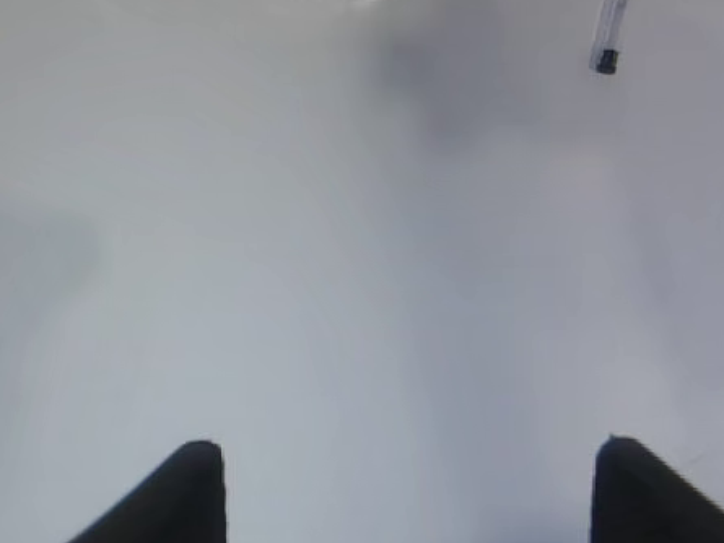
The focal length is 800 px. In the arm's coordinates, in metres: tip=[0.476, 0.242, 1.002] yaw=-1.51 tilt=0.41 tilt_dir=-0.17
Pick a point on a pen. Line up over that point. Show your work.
Pen: at (606, 52)
Where the gripper would land: (351, 377)
Offset right in the image ≈ 0.112 m
Offset up in the image ≈ 0.142 m
Image right, in the arm's axes = (cos(yaw), sin(yaw)) = (cos(-1.51), sin(-1.51)) = (0.061, -0.998)
Image up, in the arm's axes = (-sin(yaw), cos(yaw)) = (0.998, 0.061)
Move = offset right × image right + offset up × image up = 0.112 × (0.061, -0.998) + 0.142 × (0.998, 0.061) = (0.149, -0.103) m
New position = tip + move = (0.476, 0.242) + (0.149, -0.103) = (0.625, 0.139) m
Distance to move = √(0.149² + (-0.103)²) = 0.181 m
Lined up already (within 0.02 m)? 0.181 ≥ 0.02, so no
